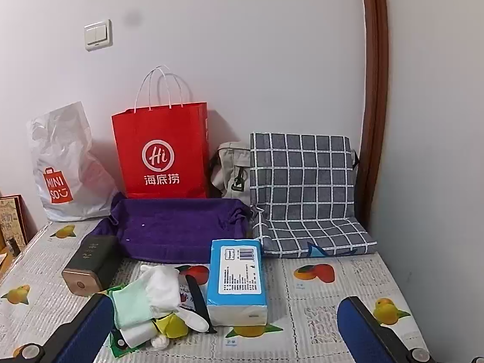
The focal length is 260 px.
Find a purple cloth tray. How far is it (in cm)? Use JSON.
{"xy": [155, 230], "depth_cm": 62.5}
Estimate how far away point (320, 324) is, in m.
0.38
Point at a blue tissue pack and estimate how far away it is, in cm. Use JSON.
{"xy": [236, 290], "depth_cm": 38.5}
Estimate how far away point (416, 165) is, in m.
0.52
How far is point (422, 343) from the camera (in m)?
0.32
